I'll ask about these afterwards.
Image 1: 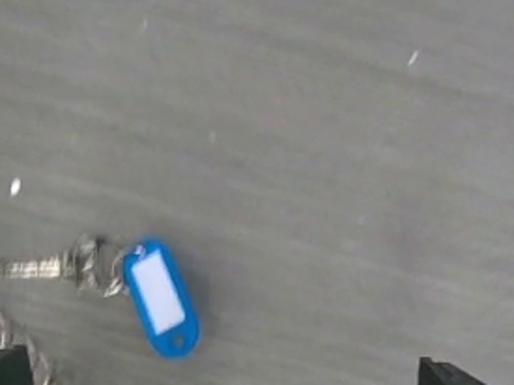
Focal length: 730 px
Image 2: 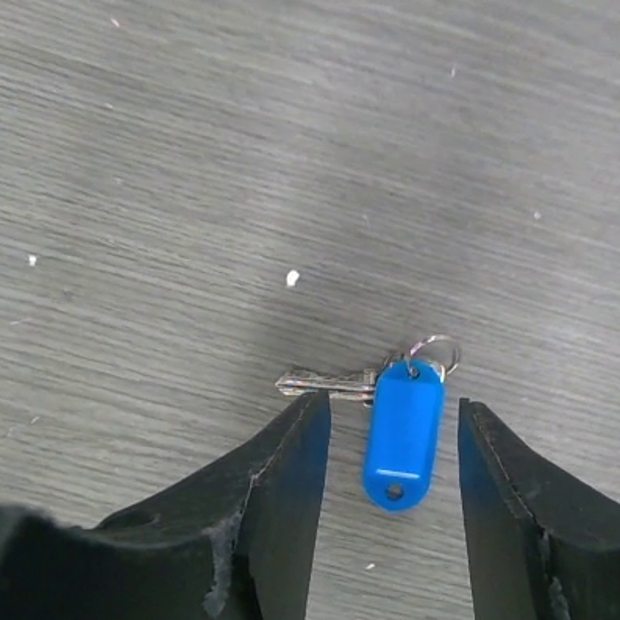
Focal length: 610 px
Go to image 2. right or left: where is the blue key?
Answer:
right
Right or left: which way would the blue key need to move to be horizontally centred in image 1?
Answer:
right
